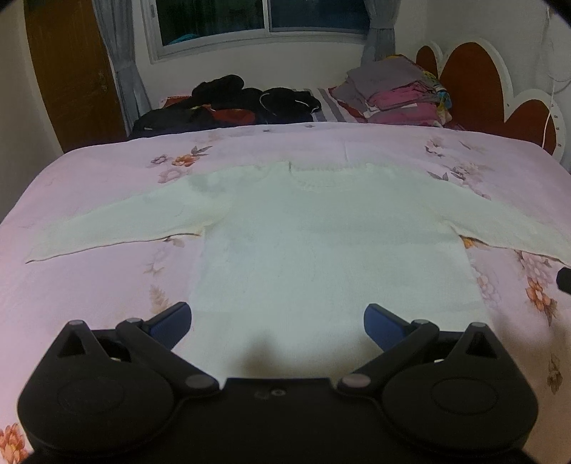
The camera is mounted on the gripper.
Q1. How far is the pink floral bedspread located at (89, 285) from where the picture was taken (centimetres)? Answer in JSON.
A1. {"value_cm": 32.1}

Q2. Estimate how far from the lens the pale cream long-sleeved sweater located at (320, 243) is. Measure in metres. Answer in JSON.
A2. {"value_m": 0.360}

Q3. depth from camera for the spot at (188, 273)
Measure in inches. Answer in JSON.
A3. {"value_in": 13.2}

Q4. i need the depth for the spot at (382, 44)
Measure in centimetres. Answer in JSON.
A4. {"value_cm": 151.3}

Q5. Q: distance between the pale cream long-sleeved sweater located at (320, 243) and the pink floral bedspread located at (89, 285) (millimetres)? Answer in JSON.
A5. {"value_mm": 350}

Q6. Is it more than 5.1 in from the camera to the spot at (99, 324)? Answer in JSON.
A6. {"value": true}

